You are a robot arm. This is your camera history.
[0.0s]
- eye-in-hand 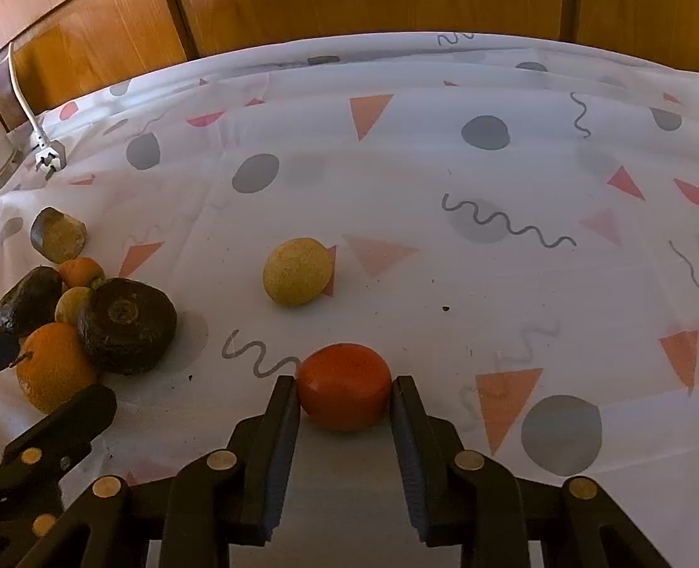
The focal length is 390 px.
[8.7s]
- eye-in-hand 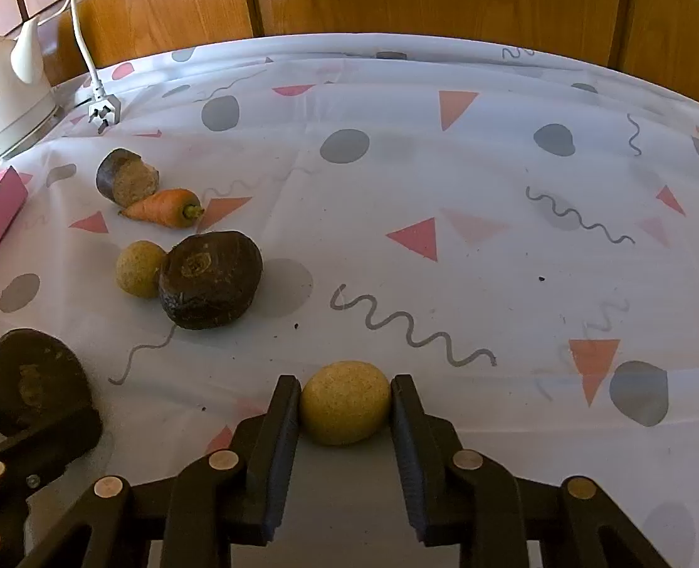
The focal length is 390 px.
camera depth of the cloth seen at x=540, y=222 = 17.6 cm.
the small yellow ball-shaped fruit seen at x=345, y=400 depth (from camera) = 10.7 cm.
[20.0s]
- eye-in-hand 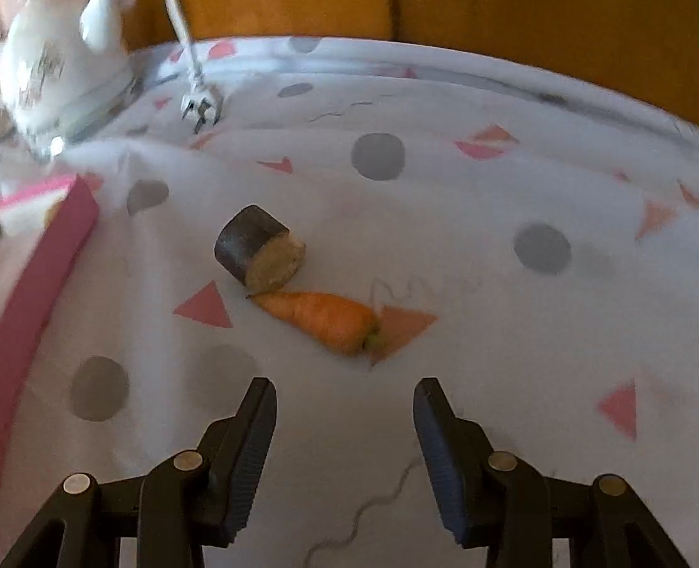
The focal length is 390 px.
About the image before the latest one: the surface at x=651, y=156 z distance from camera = 20.0 cm.
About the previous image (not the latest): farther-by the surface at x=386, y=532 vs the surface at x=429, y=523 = 3.0 cm.
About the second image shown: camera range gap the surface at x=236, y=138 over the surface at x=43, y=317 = 9.3 cm.
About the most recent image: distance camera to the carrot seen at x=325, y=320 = 13.9 cm.
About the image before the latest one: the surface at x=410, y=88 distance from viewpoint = 22.5 cm.
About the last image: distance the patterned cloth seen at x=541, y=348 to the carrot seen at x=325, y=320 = 9.0 cm.
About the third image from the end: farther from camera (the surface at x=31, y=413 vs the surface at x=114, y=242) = The surface at x=114, y=242.
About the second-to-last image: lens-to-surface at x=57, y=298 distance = 15.4 cm.
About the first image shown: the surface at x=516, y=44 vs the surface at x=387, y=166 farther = The surface at x=516, y=44.
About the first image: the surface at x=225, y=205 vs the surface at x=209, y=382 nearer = The surface at x=209, y=382.
